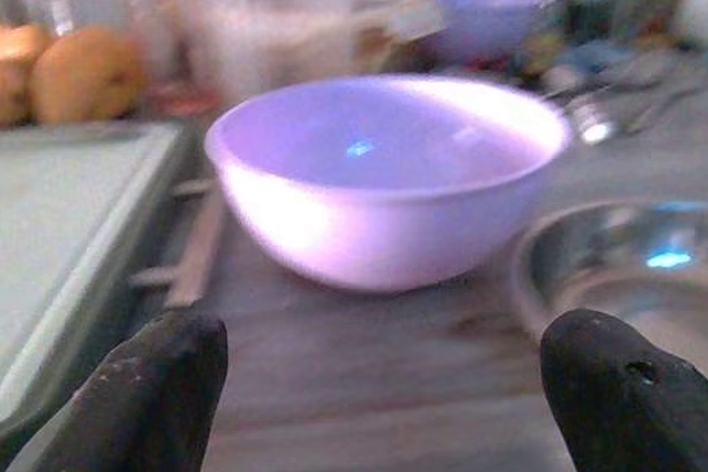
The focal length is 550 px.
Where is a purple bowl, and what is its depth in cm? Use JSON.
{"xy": [387, 177], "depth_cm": 26.3}
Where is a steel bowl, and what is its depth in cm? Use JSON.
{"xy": [658, 271], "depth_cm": 21.3}
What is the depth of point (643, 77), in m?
0.469
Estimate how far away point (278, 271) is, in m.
0.240
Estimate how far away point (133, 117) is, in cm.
42.5
